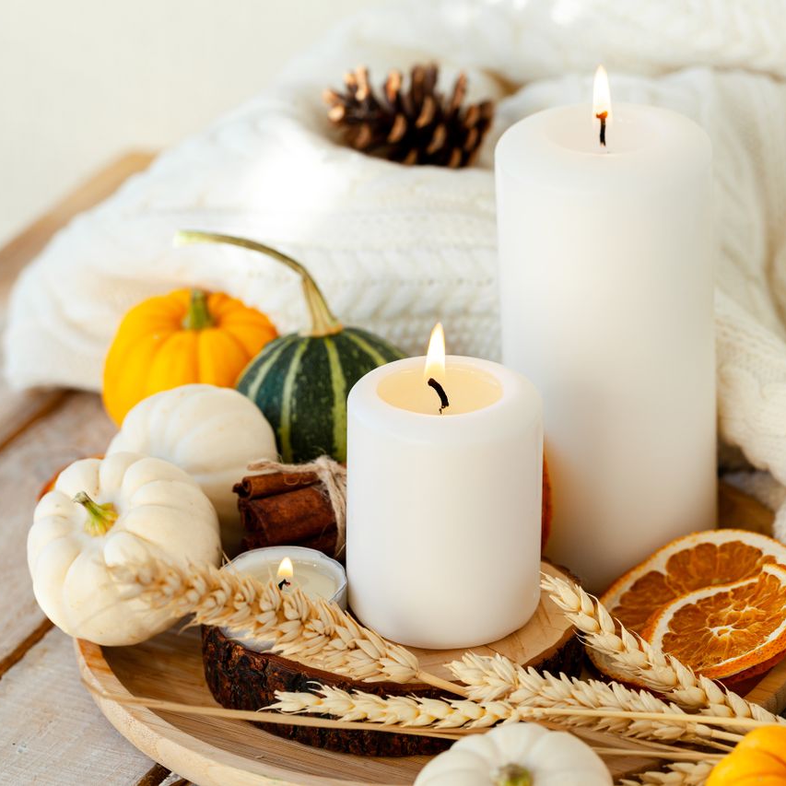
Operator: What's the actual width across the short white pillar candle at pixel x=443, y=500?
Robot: 6.0 centimetres
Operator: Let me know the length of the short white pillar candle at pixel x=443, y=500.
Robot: 10.2 centimetres
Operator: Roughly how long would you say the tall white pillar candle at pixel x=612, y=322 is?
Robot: 16.8 centimetres
